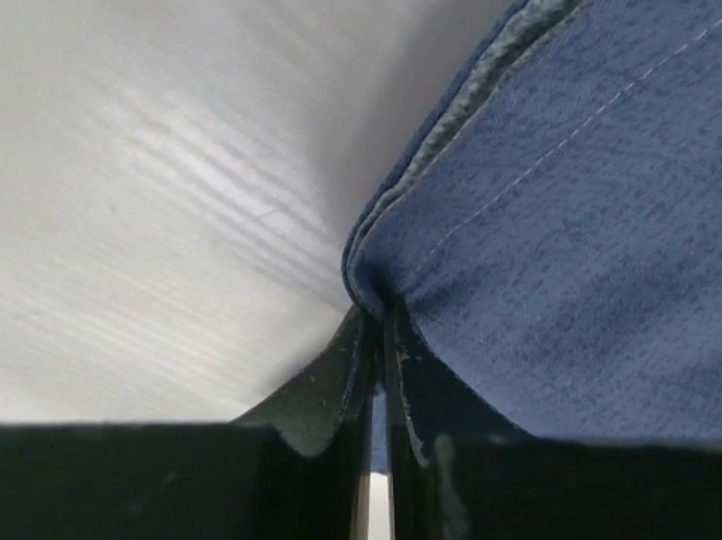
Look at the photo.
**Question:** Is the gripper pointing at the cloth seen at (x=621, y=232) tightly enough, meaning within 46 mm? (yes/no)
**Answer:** no

